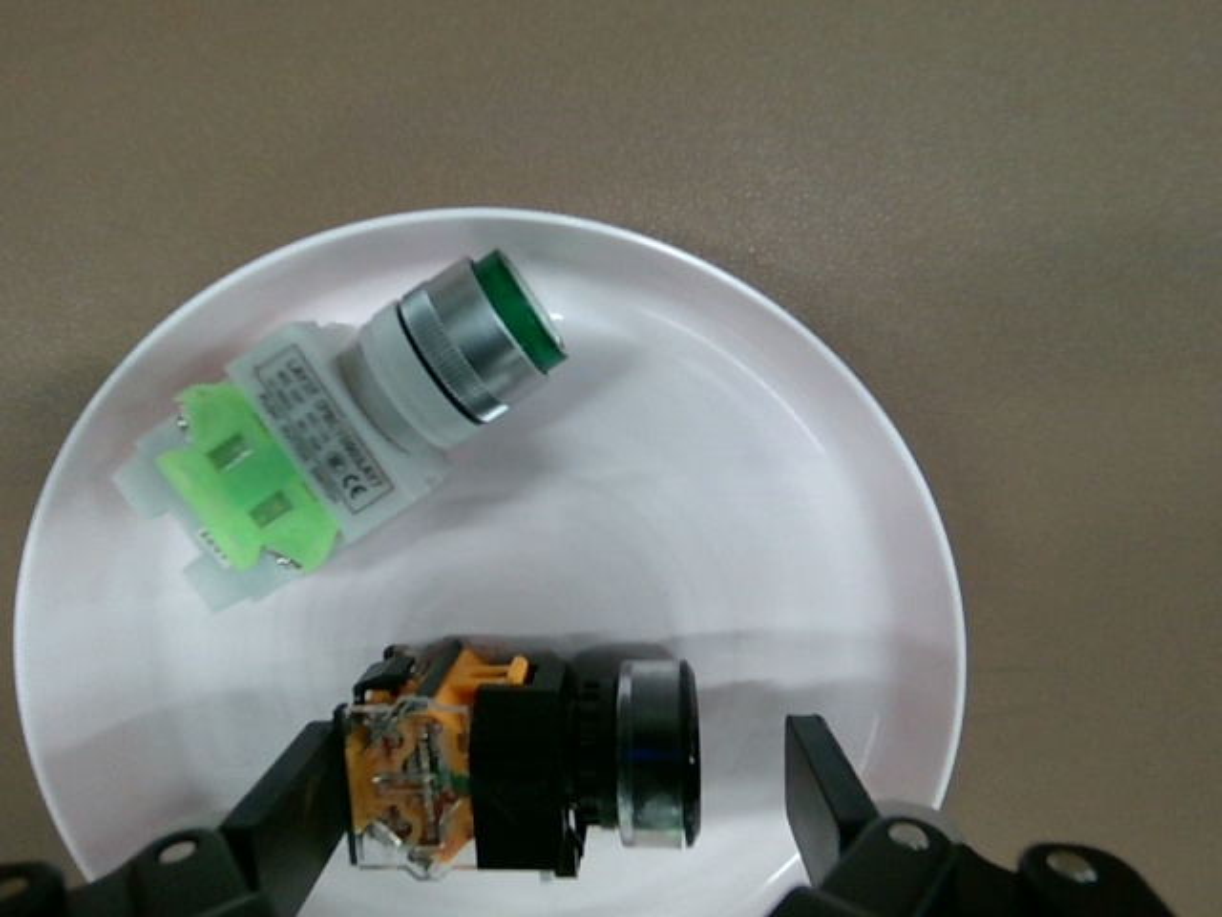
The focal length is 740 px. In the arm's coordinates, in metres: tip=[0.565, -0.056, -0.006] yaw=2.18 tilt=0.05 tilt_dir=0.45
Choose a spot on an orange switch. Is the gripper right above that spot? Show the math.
Orange switch: at (518, 763)
Spot straight below the gripper: (566, 730)
Gap right in the image ≈ -0.007 m
Gap up in the image ≈ 0.009 m (as if seen from straight overhead; perspective puts the point's pixel below the landing spot)
Image right, in the arm's axes = (cos(yaw), sin(yaw)) = (cos(2.18), sin(2.18)) = (-0.572, 0.820)
Image up, in the arm's axes = (-sin(yaw), cos(yaw)) = (-0.820, -0.572)
Move = gap right * image right + gap up * image up = -0.007 * (-0.572, 0.820) + 0.009 * (-0.820, -0.572) = (-0.003, -0.011) m
Target = tip + move = (0.565, -0.056) + (-0.003, -0.011) = (0.562, -0.067) m
Length of the move = sqrt((-0.003)^2 + (-0.011)^2) = 0.011 m
Lined up (within 0.02 m)? 0.011 < 0.02, so yes
